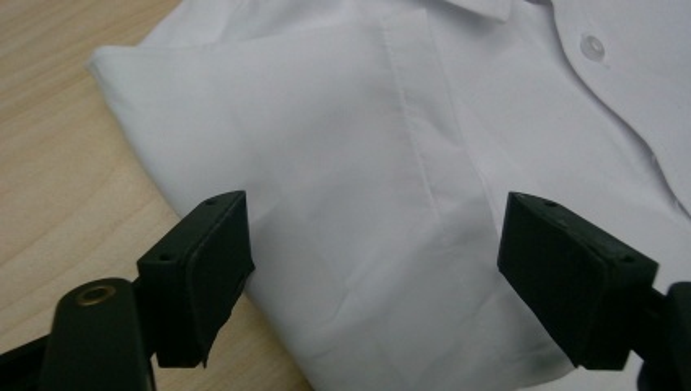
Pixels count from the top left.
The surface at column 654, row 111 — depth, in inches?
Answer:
roughly 5.3 inches
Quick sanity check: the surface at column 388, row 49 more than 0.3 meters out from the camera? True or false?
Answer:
false
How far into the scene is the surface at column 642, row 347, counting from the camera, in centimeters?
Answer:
roughly 6.4 centimeters
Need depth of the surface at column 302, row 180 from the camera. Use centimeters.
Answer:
roughly 12.6 centimeters
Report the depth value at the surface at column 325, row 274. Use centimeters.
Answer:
roughly 11.7 centimeters
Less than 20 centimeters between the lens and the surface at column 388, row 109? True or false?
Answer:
true
